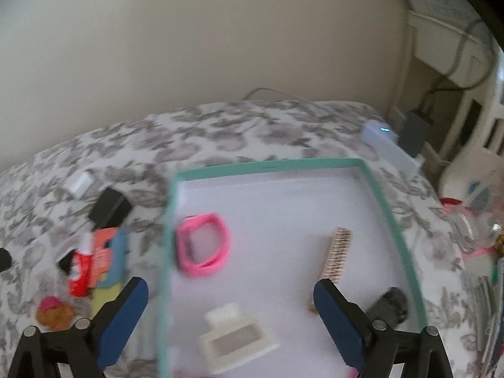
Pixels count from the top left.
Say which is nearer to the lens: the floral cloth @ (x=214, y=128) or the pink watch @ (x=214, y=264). pink watch
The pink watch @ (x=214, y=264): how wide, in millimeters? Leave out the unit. 50
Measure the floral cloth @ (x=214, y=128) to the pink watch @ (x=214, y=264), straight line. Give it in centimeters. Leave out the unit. 23.3
